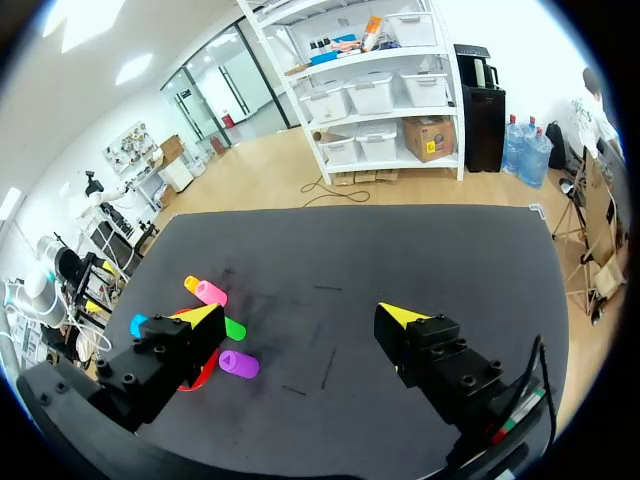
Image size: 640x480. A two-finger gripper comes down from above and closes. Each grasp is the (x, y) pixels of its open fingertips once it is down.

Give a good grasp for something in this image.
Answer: [[237, 382], [246, 347]]

